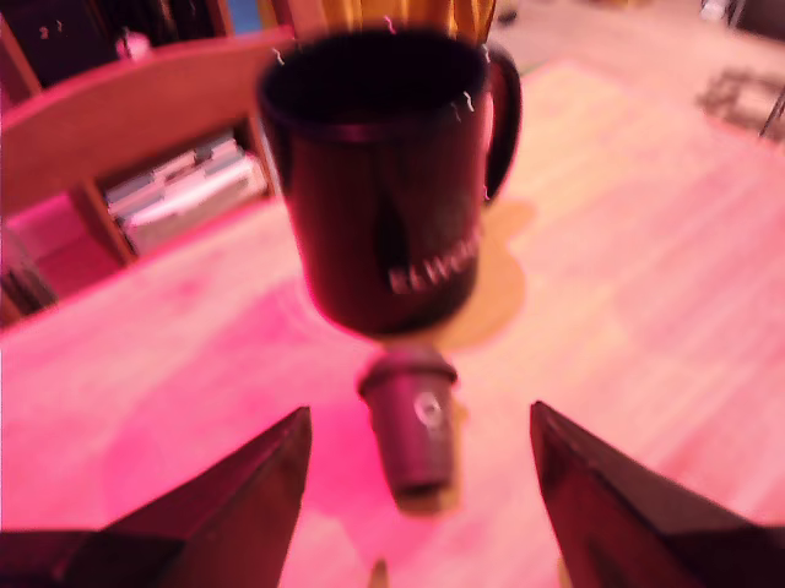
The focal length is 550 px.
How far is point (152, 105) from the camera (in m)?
0.402
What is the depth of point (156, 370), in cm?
23.3
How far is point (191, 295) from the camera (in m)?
0.261
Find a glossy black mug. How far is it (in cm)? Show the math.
Position in the image: (374, 113)
Endpoints: (374, 31), (445, 315)
Size in pixels = sqrt((445 - 374)^2 + (315 - 31)^2) = 293 px
Actual size: about 11.8 cm
Depth = focal length * actual size / size in pixels = 550 * 11.8 / 293 = 22.2 cm
